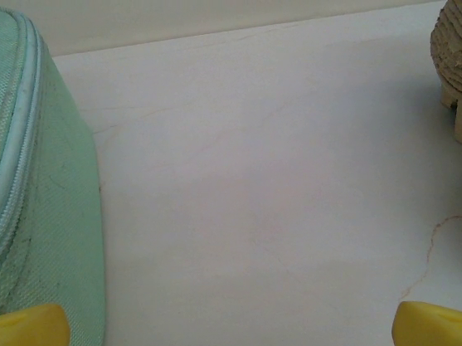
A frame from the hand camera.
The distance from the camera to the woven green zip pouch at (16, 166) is 11.1 cm.
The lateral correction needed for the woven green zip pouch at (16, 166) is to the left.
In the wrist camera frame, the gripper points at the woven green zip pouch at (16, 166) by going up.
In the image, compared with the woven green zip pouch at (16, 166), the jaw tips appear lower.
